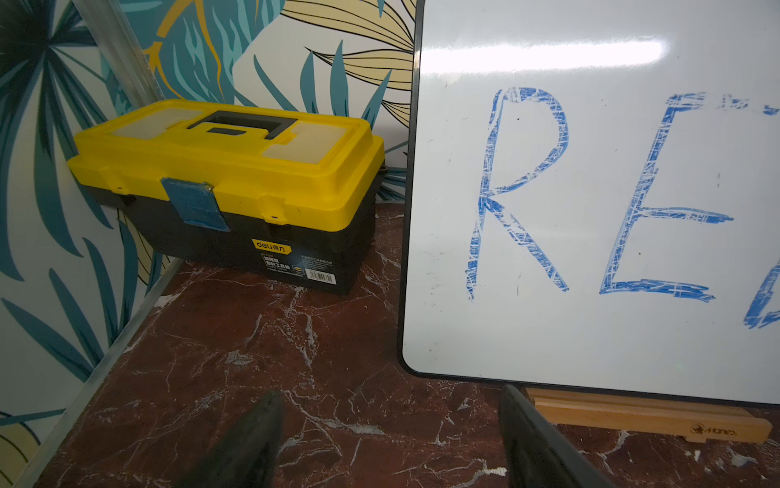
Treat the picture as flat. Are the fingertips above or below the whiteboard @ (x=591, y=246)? Below
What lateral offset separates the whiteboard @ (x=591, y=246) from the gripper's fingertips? Right by 6.5 in
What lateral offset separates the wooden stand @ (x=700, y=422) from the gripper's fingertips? Right by 10.4 in
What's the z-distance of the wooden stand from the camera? About 9.1 in
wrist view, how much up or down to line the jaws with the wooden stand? Down by 5.7 in
